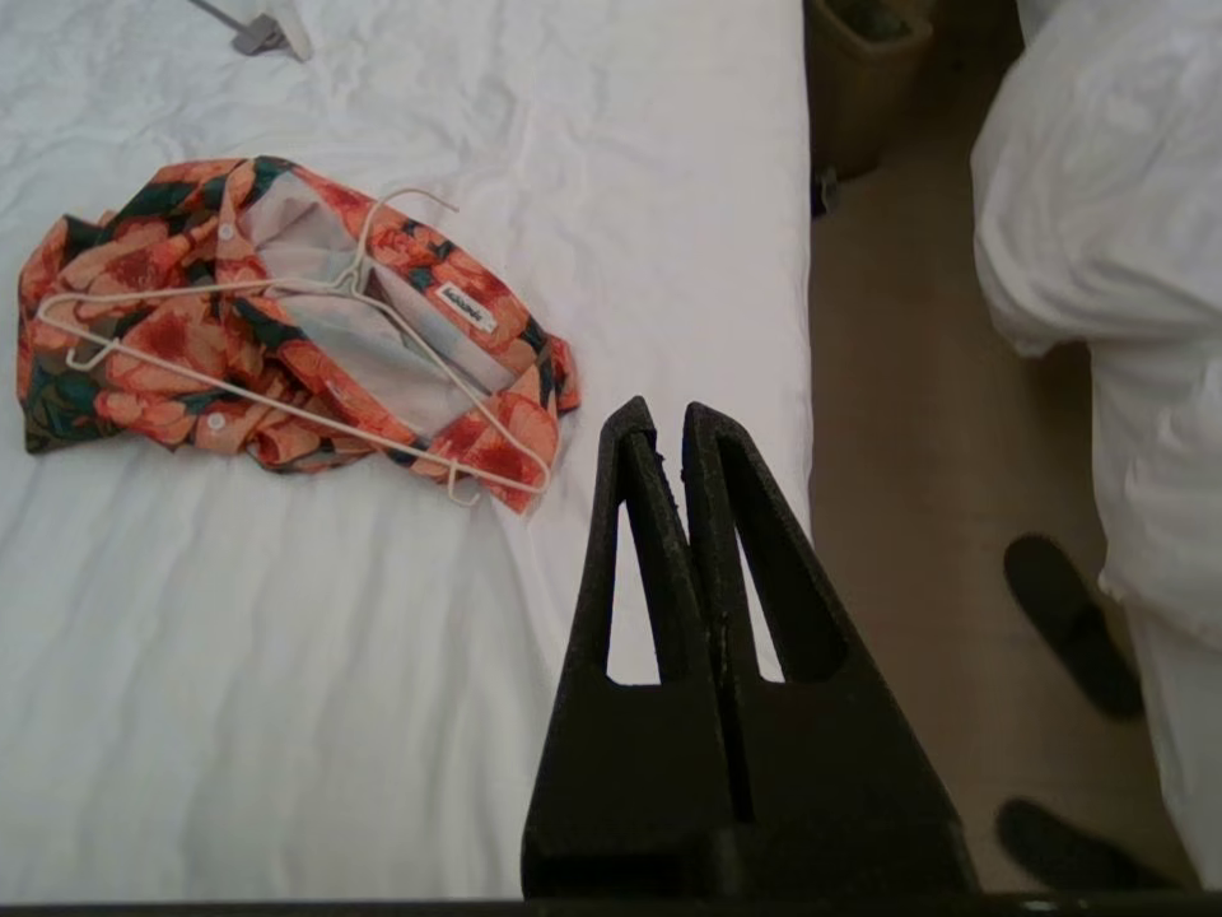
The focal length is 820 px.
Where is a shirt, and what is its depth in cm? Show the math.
Pixel: (168, 343)
Edges: (17, 288), (572, 357)
Span in the image = √((572 - 17)² + (357 - 288)²) = 559 px
Physical span ≈ 42.5 cm
Distance from the camera = focal length × physical span / span in the image = 820 × 42.5 / 559 = 62.3 cm
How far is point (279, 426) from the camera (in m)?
0.588
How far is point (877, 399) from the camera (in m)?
1.362
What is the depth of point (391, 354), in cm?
58.7
